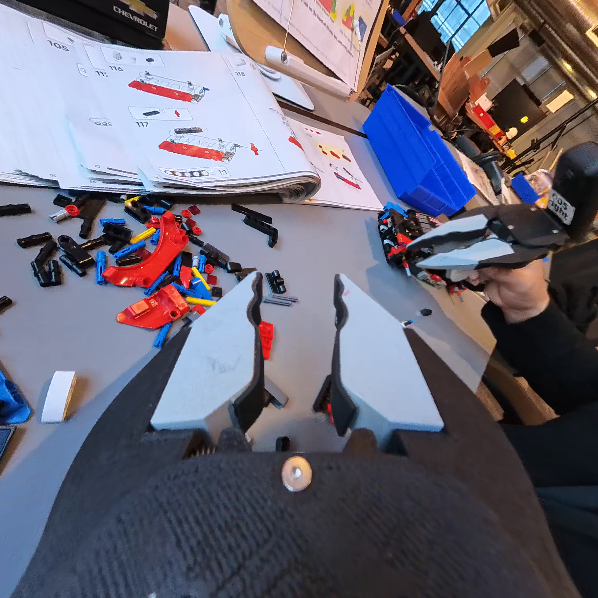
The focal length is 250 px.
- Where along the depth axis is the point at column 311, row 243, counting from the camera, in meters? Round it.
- 0.32 meters.
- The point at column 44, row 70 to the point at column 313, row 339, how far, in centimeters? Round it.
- 33 centimeters.
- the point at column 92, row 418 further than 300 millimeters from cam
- No.
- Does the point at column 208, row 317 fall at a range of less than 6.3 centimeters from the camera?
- No.
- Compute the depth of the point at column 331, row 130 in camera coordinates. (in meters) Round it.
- 0.54 meters.
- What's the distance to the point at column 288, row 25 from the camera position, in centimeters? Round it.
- 34 centimeters.
